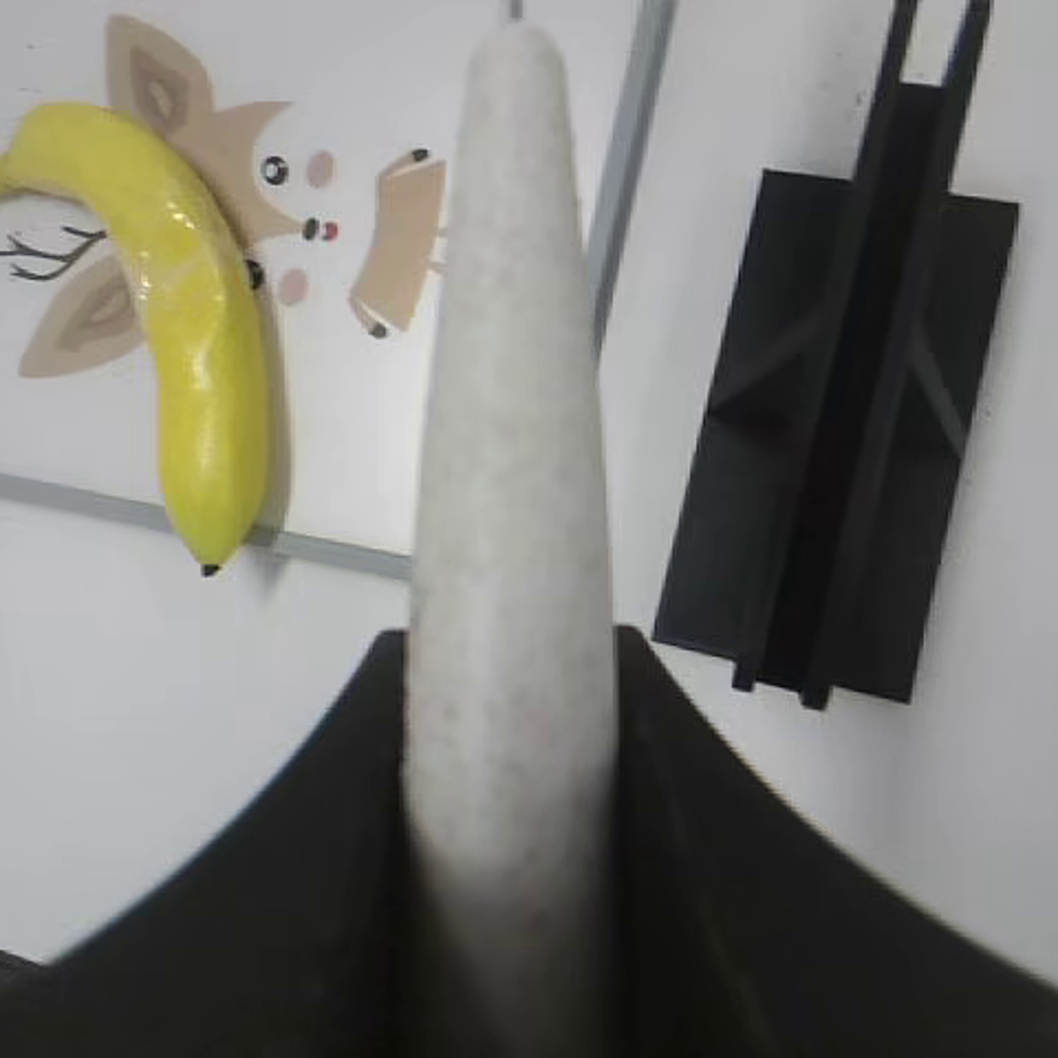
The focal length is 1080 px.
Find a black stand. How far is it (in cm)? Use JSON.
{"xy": [810, 541], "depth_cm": 22.3}
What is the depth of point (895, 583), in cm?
32.5
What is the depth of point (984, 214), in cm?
32.9
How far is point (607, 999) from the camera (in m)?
0.09
